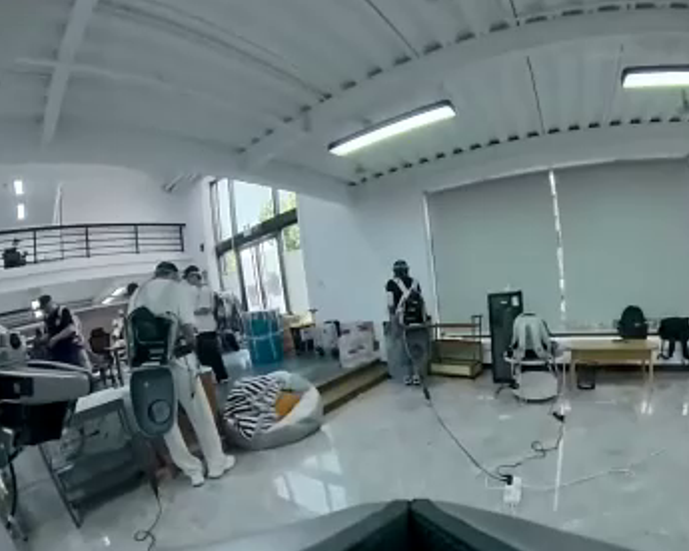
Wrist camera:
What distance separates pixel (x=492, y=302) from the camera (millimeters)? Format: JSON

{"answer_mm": 3174}

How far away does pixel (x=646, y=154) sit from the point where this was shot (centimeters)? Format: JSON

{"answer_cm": 252.3}

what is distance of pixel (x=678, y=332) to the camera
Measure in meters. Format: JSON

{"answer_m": 2.145}

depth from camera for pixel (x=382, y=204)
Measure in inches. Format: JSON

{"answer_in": 189.0}

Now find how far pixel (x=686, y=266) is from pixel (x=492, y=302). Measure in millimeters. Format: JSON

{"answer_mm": 2548}

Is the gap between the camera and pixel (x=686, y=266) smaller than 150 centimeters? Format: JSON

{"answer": false}

